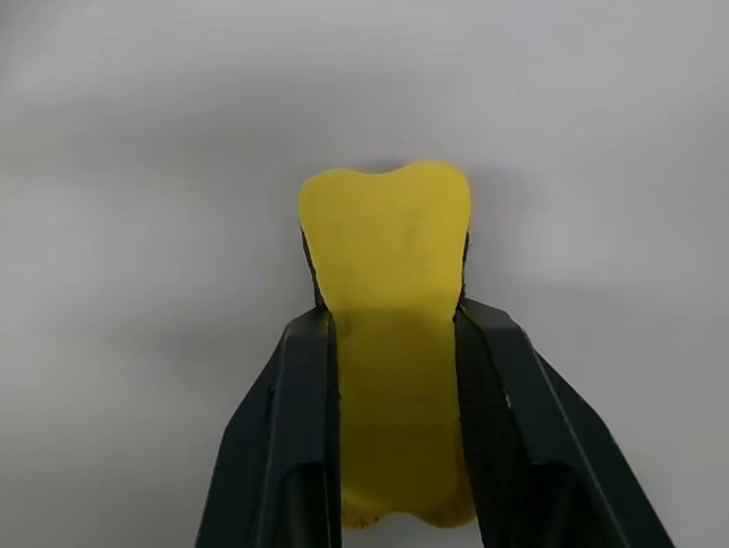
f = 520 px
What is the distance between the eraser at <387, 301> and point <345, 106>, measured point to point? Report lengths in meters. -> I'd say 0.069 meters.
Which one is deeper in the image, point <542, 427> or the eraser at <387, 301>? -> The eraser at <387, 301> is more distant.
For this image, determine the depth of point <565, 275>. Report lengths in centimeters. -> Approximately 12.4 centimeters.
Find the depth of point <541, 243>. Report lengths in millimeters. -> Roughly 126 millimeters from the viewpoint.
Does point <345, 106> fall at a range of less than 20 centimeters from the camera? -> yep
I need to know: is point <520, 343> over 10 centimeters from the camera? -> nope
